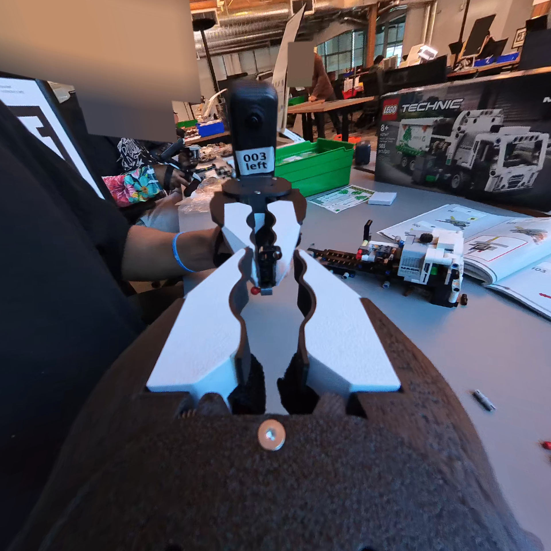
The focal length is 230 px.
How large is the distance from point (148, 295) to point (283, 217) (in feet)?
1.280

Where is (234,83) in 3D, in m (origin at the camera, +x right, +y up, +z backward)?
(-0.034, 0.161, -0.193)

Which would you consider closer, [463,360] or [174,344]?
[174,344]

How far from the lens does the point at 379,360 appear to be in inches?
2.73

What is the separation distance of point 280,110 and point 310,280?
4.178 ft

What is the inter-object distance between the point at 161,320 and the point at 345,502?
0.239ft

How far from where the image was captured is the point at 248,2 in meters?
4.688

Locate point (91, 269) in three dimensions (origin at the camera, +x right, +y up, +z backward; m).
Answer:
(-0.187, 0.006, -0.235)

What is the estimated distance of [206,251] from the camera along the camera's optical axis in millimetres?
358

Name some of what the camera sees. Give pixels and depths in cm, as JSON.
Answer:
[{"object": "box", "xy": [465, 143], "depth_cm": 43.8}, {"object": "open booklet", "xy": [506, 253], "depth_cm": 29.3}, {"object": "table", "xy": [432, 339], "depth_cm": 24.7}, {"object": "half-built truck", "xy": [417, 262], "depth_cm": 26.7}]

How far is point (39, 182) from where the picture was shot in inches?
9.13

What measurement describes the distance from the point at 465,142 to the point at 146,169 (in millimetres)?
888

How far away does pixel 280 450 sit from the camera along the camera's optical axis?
0.047 metres

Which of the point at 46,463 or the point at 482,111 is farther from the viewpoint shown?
the point at 482,111

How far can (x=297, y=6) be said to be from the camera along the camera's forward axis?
4.913 metres

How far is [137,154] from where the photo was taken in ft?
3.344

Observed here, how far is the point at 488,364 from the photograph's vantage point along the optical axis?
0.711ft

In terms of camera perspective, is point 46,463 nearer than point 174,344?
No
